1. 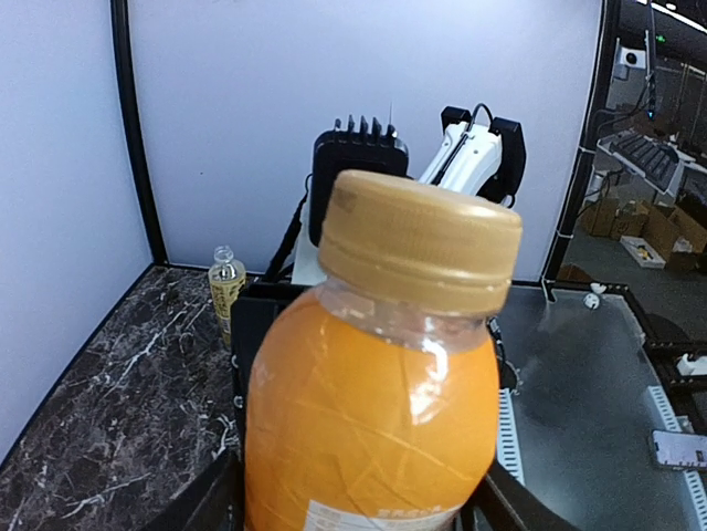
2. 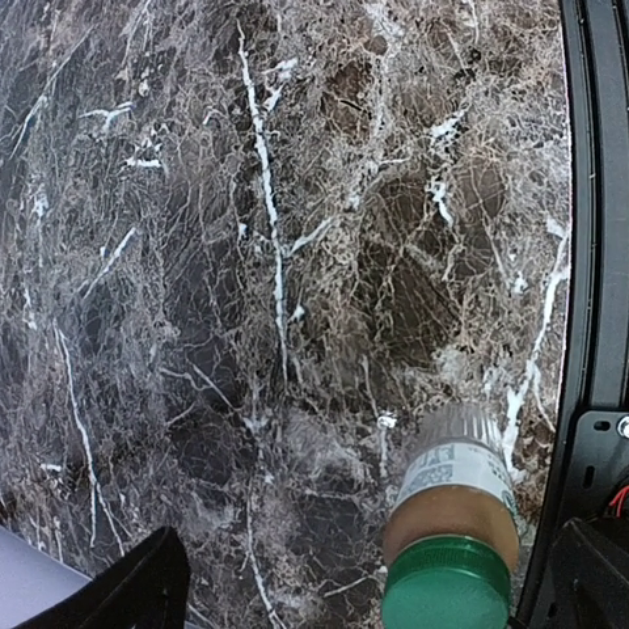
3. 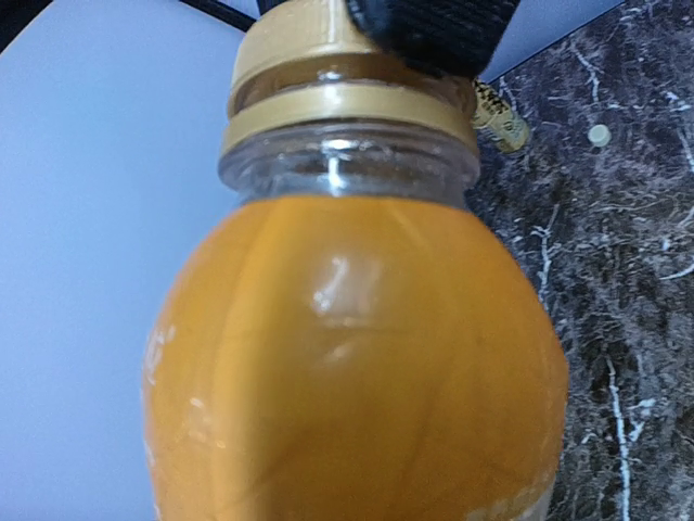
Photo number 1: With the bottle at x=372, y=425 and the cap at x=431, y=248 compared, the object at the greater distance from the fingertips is the cap.
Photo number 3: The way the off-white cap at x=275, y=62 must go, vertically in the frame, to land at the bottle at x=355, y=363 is down.
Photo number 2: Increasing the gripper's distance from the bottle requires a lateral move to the left.
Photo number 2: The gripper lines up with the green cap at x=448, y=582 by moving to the right.
